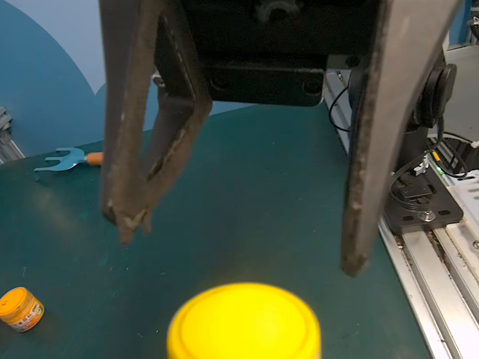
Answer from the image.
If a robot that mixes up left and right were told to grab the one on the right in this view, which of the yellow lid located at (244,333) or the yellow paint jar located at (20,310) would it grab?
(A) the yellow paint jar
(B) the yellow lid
A
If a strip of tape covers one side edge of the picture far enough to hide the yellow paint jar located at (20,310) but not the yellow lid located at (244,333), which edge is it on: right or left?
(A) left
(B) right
A
